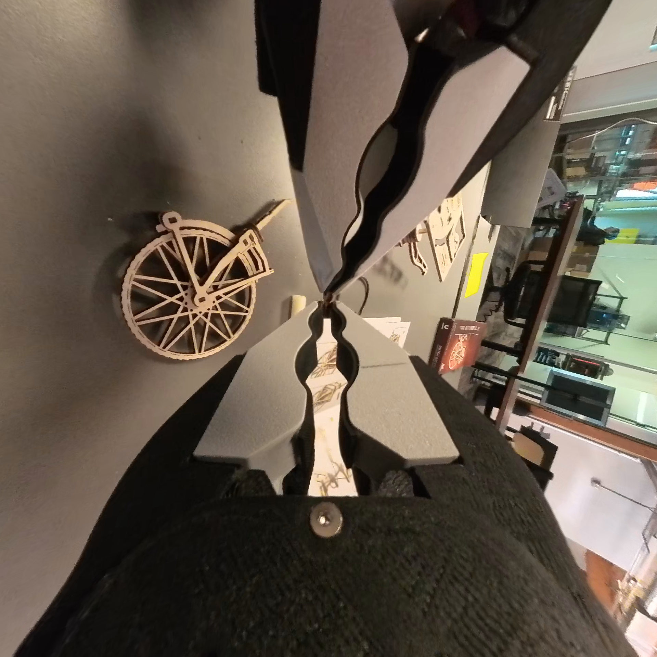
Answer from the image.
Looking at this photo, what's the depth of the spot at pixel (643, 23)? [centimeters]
285.9 cm.

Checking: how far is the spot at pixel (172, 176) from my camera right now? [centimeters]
12.4 cm.

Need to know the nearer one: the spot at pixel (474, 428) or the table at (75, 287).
The spot at pixel (474, 428).

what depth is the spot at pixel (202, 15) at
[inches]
4.6 in.

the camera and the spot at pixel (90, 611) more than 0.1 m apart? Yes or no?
No.

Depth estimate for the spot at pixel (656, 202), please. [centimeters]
437.6 cm.

